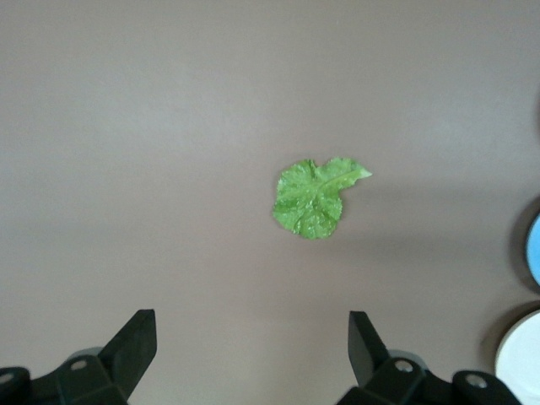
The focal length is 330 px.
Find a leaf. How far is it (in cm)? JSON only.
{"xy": [308, 206], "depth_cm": 54.6}
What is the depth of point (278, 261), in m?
0.569
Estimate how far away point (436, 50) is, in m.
0.498
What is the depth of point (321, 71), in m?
0.513
